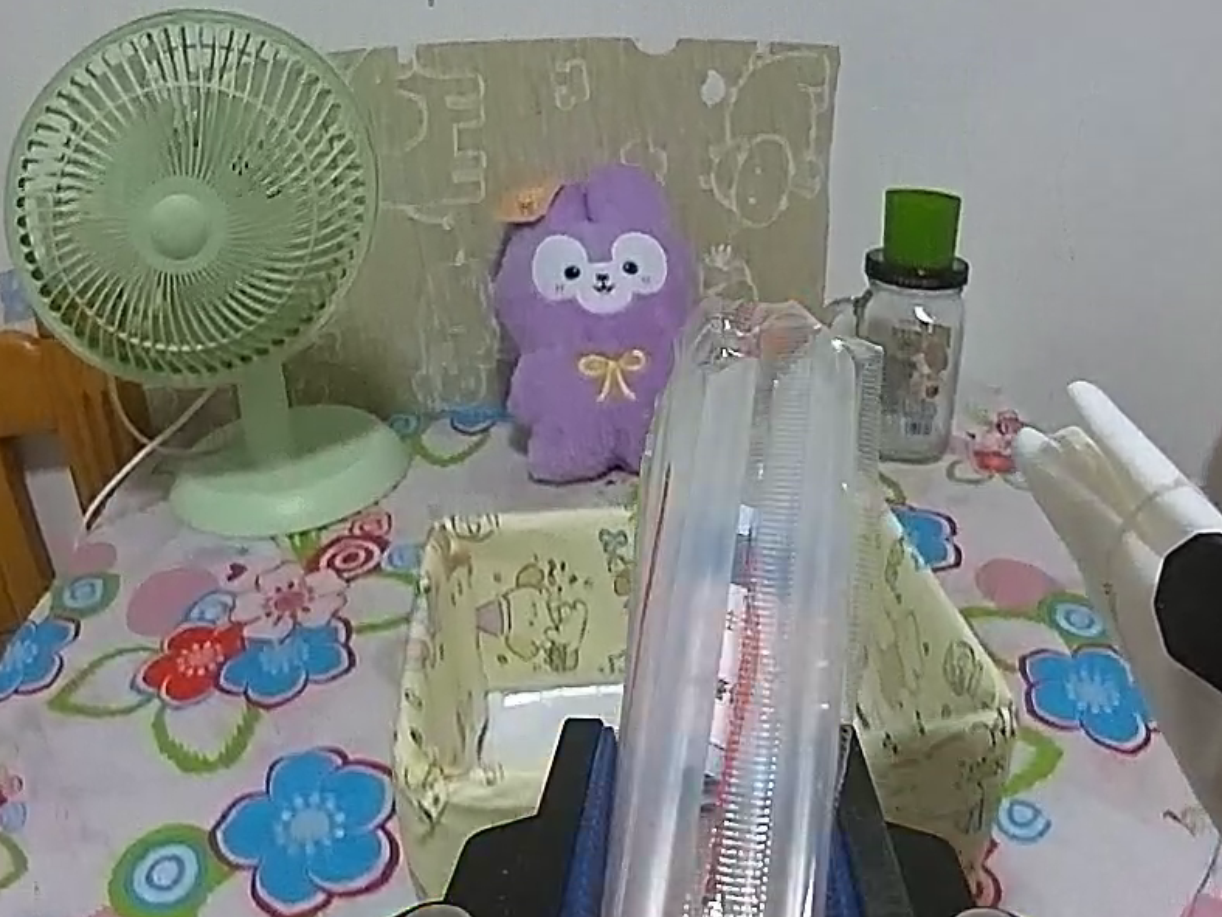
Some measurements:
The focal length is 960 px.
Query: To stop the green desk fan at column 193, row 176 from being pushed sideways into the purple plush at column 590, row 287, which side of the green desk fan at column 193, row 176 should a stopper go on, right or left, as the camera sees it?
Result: right
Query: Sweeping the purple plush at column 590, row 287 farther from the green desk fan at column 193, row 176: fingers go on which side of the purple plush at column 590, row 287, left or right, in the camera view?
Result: left
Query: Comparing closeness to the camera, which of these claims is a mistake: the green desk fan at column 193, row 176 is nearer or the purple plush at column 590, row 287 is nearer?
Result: the purple plush is nearer
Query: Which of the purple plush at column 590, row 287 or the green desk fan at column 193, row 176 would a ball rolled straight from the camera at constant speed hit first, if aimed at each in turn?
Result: the green desk fan
